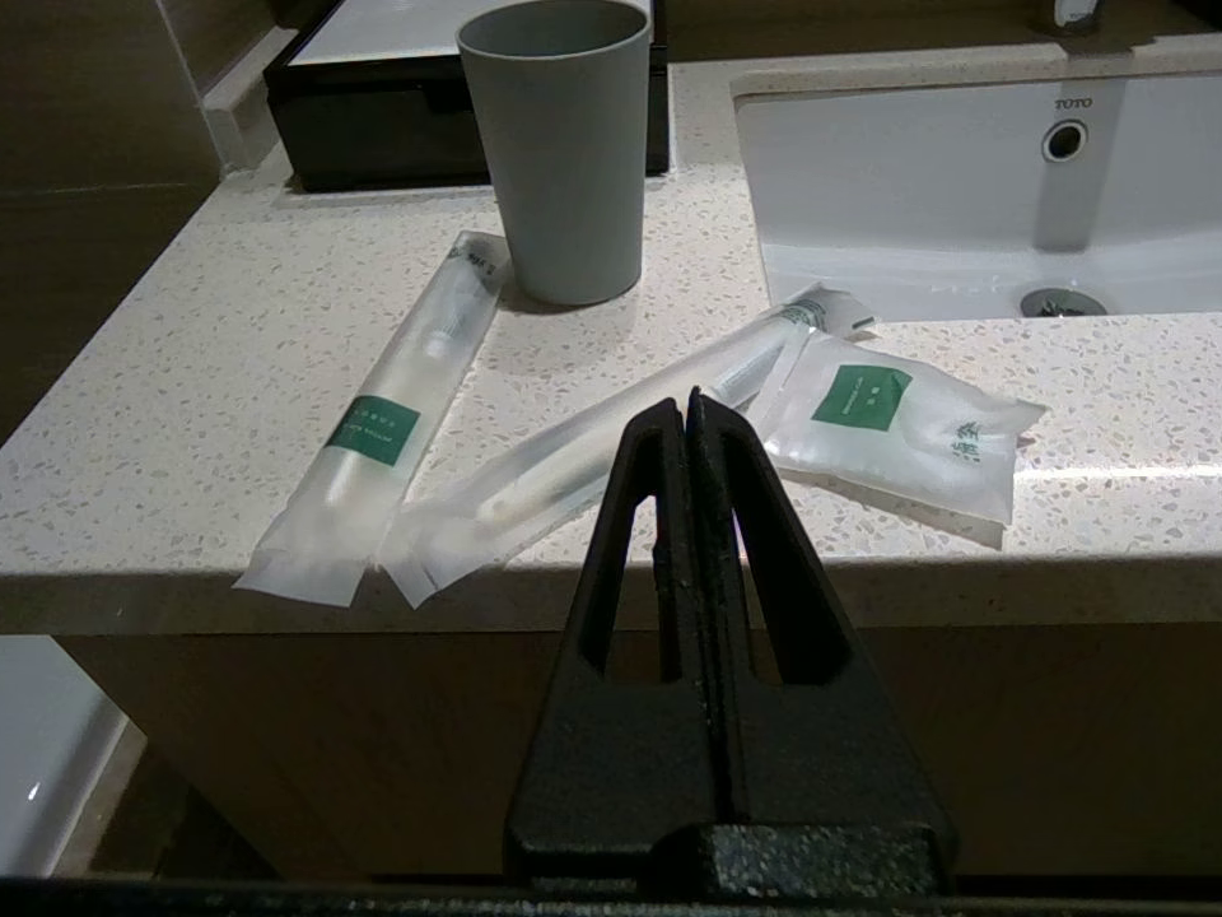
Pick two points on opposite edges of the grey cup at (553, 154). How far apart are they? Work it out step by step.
Real span: about 6.5 cm
Endpoints: (484, 154), (646, 154)
Span in the image = 646 - 484 = 162 px
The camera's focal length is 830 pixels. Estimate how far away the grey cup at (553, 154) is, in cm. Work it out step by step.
Distance = focal length * real span / span in the image = 830 * 6.5 / 162 = 33.3 cm
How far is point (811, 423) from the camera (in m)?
0.288
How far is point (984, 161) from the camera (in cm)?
59.9
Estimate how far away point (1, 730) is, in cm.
49.8
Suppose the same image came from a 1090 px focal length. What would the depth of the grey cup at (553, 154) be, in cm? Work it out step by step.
Distance = focal length * real span / span in the image = 1090 * 6.5 / 162 = 43.7 cm
